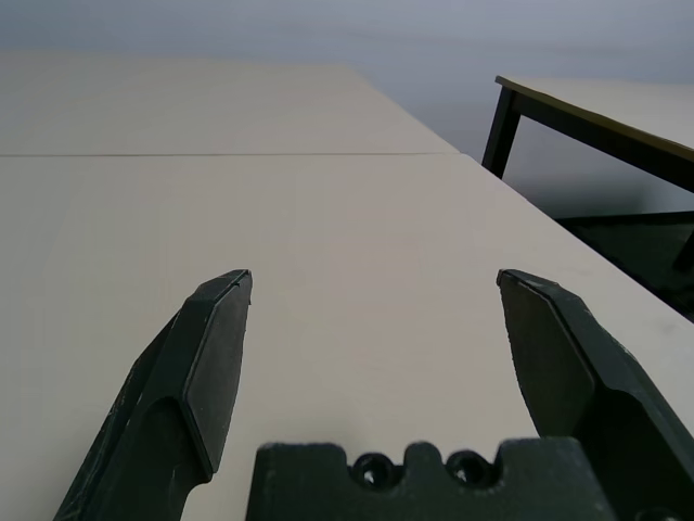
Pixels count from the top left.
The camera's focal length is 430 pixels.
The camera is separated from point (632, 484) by 71 mm.
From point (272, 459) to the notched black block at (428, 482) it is 22 mm.
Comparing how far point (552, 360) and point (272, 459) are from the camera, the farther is point (552, 360).
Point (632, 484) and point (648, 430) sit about 10 mm from each other.
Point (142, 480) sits 66 mm from the camera.
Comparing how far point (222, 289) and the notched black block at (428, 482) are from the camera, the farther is point (222, 289).
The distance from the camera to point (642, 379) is 76 mm.
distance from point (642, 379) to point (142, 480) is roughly 86 mm
